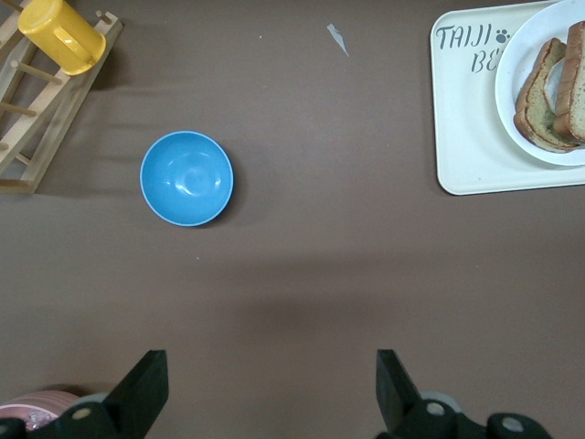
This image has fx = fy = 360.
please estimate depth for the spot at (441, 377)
~22.4 inches
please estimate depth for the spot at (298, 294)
~22.2 inches
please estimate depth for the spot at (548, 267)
~21.5 inches
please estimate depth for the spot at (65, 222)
~22.3 inches
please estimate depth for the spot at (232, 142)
~21.4 inches
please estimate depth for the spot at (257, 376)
~22.9 inches
